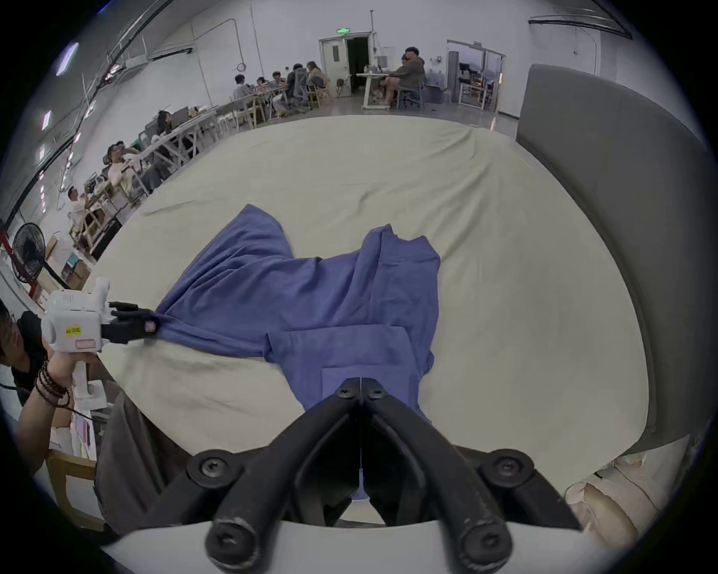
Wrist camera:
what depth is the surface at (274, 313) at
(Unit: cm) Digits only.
26.7
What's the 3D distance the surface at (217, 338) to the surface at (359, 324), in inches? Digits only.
8.0
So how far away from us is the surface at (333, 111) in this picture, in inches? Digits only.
129.3
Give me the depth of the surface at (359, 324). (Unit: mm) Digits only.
246
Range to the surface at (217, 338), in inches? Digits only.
10.0
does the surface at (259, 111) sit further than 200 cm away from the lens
Yep.
